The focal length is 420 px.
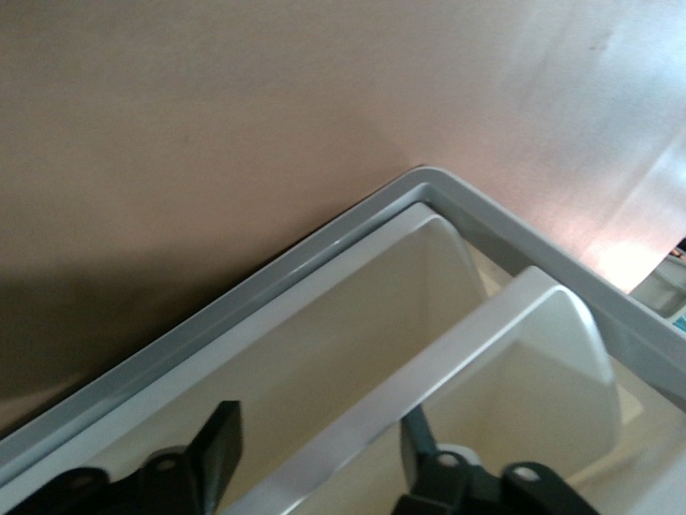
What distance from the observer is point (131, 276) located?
14.8 centimetres

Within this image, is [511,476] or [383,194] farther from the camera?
[383,194]

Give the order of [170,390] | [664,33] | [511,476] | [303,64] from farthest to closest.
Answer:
[664,33] → [170,390] → [303,64] → [511,476]

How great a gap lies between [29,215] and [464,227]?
0.16 m

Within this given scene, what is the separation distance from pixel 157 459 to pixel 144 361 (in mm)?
62

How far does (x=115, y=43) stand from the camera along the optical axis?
101 millimetres

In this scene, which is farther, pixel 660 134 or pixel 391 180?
pixel 660 134

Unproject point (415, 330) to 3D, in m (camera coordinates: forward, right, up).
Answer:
(0.237, 0.039, -0.039)

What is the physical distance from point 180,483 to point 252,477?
12.9 centimetres

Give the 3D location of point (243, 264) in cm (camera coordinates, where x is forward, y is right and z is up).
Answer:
(17.8, -4.4, -0.1)

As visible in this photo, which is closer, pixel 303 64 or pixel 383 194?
pixel 303 64

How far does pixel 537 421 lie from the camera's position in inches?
8.08

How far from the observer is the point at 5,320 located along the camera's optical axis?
0.13 meters

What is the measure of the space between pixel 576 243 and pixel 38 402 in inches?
20.04

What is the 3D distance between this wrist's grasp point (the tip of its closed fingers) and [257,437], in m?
0.05

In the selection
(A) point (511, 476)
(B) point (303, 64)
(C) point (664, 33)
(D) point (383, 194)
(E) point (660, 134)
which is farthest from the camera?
(E) point (660, 134)

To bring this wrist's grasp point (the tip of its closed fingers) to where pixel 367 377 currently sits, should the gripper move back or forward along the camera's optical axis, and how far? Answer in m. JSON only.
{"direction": "forward", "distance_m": 0.064}

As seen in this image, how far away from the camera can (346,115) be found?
0.16 meters

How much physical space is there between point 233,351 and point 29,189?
90mm

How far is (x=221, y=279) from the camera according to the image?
6.92 inches

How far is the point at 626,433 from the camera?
0.559ft

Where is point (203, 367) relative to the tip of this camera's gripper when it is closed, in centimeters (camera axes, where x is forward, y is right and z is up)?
(0.3, -4.8, 2.0)

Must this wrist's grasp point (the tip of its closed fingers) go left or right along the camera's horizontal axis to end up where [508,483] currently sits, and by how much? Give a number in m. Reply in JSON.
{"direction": "right", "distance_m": 0.050}

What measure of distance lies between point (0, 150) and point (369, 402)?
0.403ft

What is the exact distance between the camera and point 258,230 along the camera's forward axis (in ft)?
0.56

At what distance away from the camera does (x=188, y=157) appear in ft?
0.43

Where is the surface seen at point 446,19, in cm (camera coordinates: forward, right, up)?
(15.6, 3.8, 9.2)
